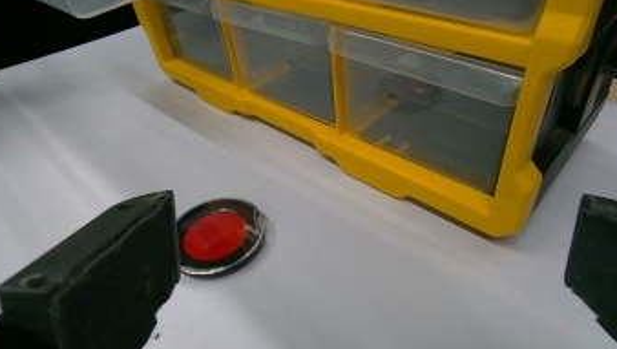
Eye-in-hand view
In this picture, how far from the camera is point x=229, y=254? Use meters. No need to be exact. Its depth is about 0.24 meters.
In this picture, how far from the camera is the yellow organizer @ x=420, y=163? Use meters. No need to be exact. Its depth is about 0.26 meters.
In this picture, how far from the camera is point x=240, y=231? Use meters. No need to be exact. Its depth is about 0.25 meters.
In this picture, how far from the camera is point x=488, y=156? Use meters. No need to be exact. Its depth is about 0.21 meters.
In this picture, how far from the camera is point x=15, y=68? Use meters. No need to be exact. Its depth is about 0.54 meters.
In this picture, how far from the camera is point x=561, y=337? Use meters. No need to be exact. Its depth is about 0.18 meters.
